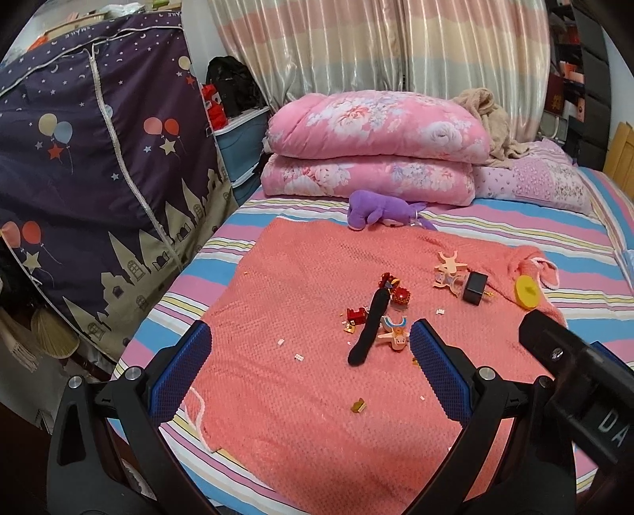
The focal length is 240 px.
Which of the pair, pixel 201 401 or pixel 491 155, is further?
pixel 491 155

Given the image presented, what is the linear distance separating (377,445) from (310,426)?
0.105 m

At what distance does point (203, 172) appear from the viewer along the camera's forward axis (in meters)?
1.197

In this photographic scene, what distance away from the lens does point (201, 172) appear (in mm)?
1186

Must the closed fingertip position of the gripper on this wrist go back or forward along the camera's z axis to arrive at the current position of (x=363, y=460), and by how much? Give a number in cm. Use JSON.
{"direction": "forward", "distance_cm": 11.3}

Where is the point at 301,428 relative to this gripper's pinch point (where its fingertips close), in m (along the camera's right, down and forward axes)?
(-0.018, 0.227, 0.172)

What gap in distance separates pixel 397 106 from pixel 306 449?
0.795 m

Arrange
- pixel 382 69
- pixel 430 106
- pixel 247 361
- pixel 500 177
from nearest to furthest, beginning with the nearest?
pixel 247 361
pixel 430 106
pixel 500 177
pixel 382 69

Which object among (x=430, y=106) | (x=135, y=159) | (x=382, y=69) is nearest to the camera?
(x=430, y=106)

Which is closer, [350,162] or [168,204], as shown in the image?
[350,162]

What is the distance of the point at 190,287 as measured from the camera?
586mm

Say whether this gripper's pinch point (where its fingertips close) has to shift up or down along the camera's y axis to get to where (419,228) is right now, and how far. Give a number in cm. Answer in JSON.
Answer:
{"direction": "up", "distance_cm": 10.4}

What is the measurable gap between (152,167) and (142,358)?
2.736 ft

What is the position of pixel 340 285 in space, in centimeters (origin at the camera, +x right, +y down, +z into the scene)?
(5.8, 6.7, 53.4)

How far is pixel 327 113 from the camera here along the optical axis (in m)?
0.630

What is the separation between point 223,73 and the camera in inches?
55.21

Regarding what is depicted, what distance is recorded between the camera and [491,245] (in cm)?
50.9

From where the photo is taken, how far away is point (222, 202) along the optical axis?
1.395 meters

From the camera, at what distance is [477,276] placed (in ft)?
1.343

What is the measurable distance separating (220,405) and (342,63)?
5.743ft

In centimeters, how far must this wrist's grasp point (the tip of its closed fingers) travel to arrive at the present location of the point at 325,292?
40.2

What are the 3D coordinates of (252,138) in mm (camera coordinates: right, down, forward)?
(-423, -801, 1523)

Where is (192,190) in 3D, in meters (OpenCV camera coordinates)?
(-0.633, -0.339, 1.147)

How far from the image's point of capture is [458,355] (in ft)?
0.248

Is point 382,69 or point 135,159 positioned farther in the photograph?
point 382,69

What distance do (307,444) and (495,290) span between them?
0.470 m

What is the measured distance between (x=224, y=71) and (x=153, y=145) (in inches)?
42.48
